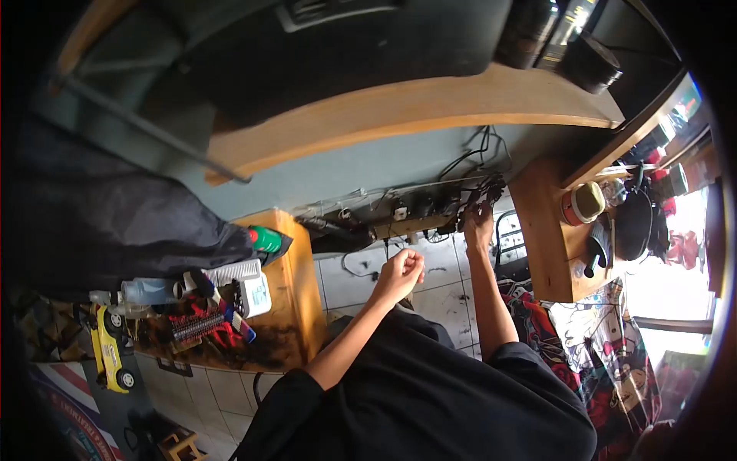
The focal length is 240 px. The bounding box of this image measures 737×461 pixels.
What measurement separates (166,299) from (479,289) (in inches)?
27.11

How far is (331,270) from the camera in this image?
1.362 m

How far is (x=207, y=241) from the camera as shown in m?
0.240

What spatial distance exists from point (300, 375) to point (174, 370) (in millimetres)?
2138

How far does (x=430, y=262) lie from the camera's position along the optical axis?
129.3 centimetres

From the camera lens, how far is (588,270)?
331 mm

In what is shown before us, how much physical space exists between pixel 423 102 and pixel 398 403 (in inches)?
11.78

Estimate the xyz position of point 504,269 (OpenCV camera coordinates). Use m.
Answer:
(0.754, 0.178, 1.091)

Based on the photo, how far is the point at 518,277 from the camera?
1.008 metres

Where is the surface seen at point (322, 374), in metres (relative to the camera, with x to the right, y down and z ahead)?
(-0.067, 0.220, 0.324)

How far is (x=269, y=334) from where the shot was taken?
421 millimetres

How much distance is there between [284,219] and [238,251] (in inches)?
6.69

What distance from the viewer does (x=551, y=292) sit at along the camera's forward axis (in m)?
0.446

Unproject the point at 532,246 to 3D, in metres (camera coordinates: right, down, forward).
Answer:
(0.453, 0.028, 0.517)

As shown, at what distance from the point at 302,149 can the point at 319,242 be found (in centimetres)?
61.6

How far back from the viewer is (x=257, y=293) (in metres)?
0.393

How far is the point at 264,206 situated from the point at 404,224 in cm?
42.8

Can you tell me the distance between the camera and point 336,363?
0.337m
